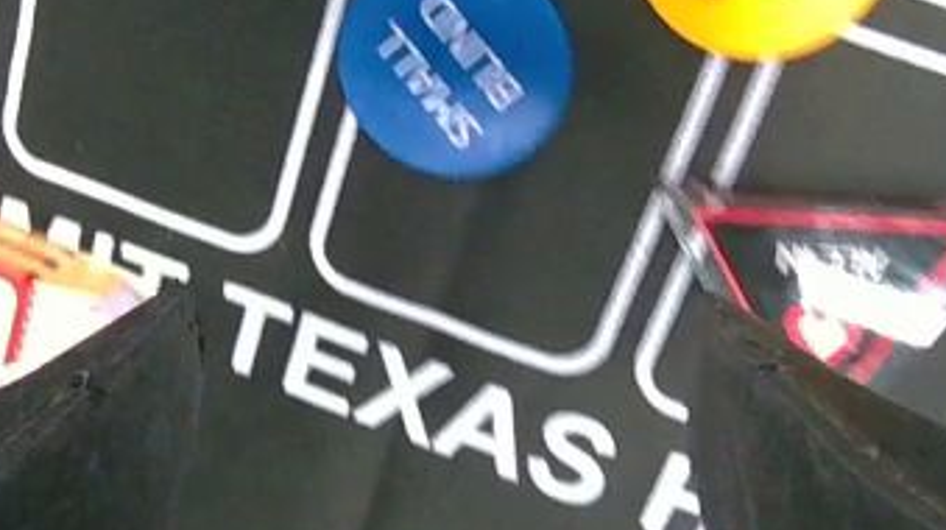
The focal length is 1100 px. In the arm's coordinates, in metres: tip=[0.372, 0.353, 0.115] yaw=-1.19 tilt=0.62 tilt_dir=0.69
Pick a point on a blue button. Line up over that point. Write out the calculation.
Blue button: pixel (456, 43)
Where the gripper would land: (529, 155)
Offset right in the image ≈ -0.017 m
Offset up in the image ≈ 0.023 m
Image right, in the arm's axes = (cos(yaw), sin(yaw)) = (cos(-1.19), sin(-1.19)) = (0.372, -0.928)
Image up, in the arm's axes = (-sin(yaw), cos(yaw)) = (0.928, 0.372)
Move = offset right * image right + offset up * image up = -0.017 * (0.372, -0.928) + 0.023 * (0.928, 0.372) = (0.015, 0.024) m
Goal = tip + move = (0.372, 0.353) + (0.015, 0.024) = (0.387, 0.377) m
Length of the move = sqrt(0.015^2 + 0.024^2) = 0.028 m
Lined up already (within 0.02 m)? 0.028 >= 0.02, so no
